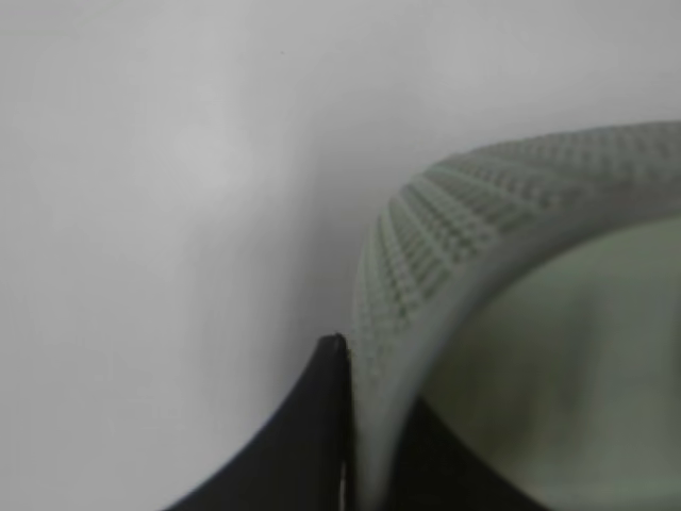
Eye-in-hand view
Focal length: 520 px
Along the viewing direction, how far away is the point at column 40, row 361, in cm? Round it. 25
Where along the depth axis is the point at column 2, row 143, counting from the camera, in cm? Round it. 23
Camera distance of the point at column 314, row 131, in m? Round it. 0.23
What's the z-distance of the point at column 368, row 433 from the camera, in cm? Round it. 9
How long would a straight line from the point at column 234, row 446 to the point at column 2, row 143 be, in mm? 175
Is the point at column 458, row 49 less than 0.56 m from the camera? yes
